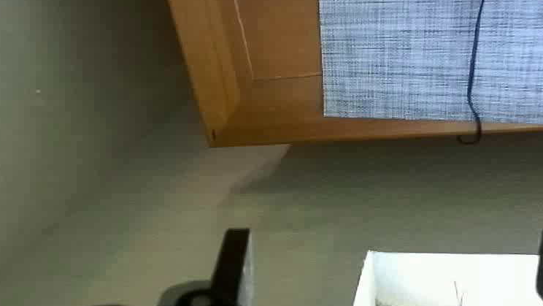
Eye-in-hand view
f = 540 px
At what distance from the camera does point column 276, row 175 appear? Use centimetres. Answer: 76.1
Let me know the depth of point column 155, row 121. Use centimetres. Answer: 104.3
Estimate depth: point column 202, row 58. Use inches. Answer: 25.7
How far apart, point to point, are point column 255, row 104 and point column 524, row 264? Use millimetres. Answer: 352
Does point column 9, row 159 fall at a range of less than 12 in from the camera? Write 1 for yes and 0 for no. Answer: 0
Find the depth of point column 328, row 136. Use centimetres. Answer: 65.1
